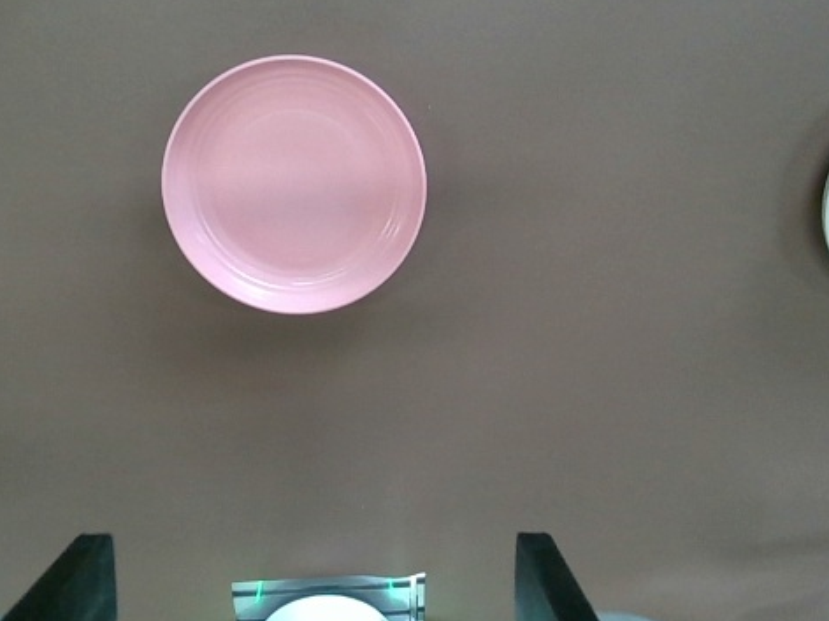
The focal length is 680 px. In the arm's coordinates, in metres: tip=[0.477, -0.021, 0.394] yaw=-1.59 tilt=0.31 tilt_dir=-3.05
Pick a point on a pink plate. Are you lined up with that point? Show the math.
Pink plate: pixel (294, 165)
Spot straight below the gripper: (326, 175)
Gap right in the picture: about -0.025 m
Gap up in the picture: about 0.009 m
Picture right, in the arm's axes = (cos(yaw), sin(yaw)) = (cos(-1.59), sin(-1.59)) = (-0.019, -1.000)
Picture up, in the arm's axes = (-sin(yaw), cos(yaw)) = (1.000, -0.019)
Move = gap right * picture right + gap up * picture up = -0.025 * (-0.019, -1.000) + 0.009 * (1.000, -0.019) = (0.009, 0.025) m
Goal = tip + move = (0.477, -0.021) + (0.009, 0.025) = (0.486, 0.004) m
Length of the move = sqrt(0.009^2 + 0.025^2) = 0.027 m
Lined up (within 0.02 m)? 0.027 >= 0.02, so no
